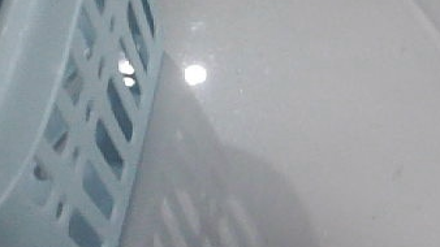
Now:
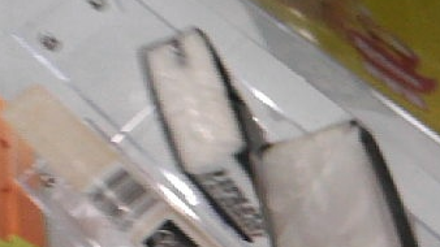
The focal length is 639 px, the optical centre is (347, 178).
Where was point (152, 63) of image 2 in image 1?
out of view
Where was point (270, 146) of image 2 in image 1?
out of view
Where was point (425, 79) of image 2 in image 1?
out of view
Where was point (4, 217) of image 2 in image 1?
out of view
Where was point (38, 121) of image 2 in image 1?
out of view
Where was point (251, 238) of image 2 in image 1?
out of view
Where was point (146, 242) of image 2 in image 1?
out of view
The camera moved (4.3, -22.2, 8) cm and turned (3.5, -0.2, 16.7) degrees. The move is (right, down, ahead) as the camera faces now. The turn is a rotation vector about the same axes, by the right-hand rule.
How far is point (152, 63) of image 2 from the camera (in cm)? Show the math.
Match in image 1: out of view, so can't triangulate
Estimated depth ≈ 22.2 cm
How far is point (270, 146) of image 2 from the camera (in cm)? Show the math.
Match in image 1: out of view, so can't triangulate
Estimated depth ≈ 11.1 cm
